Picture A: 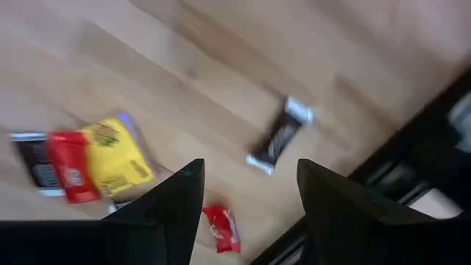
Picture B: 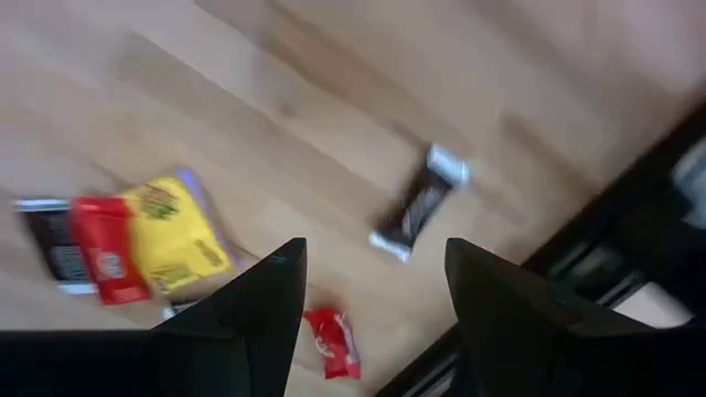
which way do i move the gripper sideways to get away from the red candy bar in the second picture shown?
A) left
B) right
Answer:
B)
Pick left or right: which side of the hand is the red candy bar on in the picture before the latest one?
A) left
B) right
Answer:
A)
